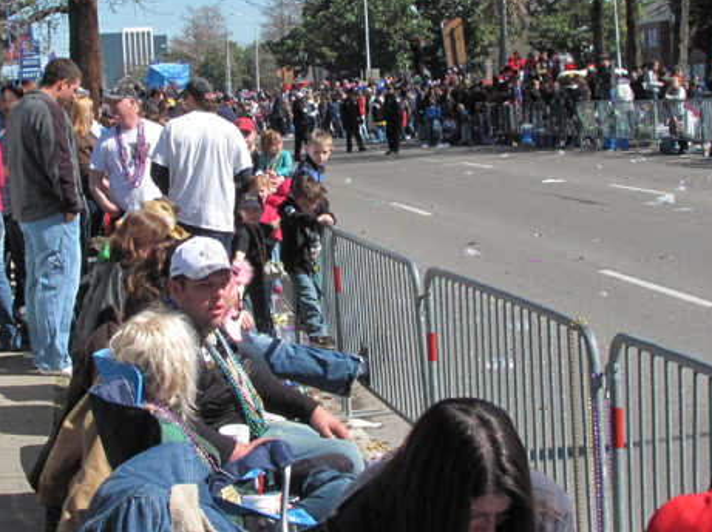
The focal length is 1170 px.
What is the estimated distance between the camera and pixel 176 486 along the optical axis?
121 inches

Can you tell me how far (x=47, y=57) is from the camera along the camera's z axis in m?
20.9

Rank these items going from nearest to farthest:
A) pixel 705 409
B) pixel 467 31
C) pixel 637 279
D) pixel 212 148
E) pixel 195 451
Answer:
1. pixel 195 451
2. pixel 705 409
3. pixel 212 148
4. pixel 637 279
5. pixel 467 31

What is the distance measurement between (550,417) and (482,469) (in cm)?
250

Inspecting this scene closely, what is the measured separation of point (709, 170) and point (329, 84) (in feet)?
122

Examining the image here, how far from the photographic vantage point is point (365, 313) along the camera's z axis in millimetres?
7453

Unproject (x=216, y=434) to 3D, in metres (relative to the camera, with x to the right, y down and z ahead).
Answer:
(-0.49, 0.59, 4.10)

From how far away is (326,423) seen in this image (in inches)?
188

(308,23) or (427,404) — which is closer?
(427,404)

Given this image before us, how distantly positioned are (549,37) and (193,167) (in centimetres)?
7273

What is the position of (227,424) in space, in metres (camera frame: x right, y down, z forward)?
(-0.48, 0.60, 4.42)

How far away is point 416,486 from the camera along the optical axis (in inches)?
103

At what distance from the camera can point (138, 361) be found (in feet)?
12.4

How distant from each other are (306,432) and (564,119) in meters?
26.4

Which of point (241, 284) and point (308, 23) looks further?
point (308, 23)

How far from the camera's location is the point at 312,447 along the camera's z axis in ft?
14.6

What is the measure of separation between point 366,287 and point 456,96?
96.0 ft

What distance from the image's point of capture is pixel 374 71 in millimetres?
53743

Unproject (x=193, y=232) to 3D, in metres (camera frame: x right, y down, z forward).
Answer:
(-1.11, -0.23, 8.00)

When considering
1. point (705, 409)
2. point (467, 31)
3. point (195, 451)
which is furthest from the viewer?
point (467, 31)

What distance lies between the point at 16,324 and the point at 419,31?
60.2 m

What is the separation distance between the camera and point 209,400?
14.5 ft

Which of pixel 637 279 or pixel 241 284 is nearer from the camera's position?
pixel 241 284
